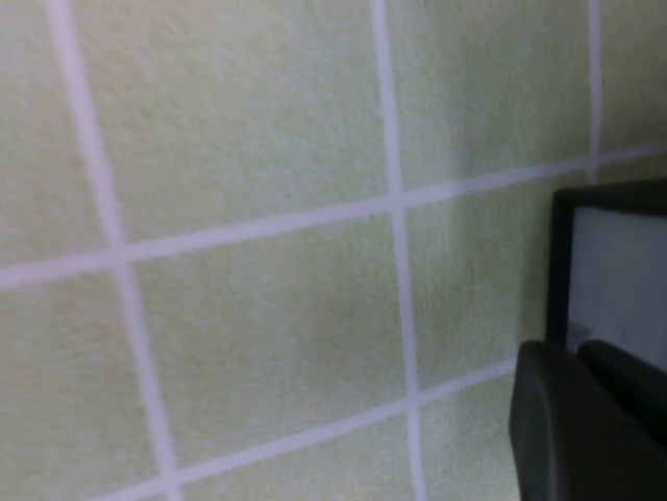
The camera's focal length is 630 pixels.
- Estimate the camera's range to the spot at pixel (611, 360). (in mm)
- 103 mm
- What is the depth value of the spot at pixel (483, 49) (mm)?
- 152 mm
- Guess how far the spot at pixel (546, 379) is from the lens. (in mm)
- 97 mm
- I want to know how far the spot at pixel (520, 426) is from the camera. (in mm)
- 113 mm
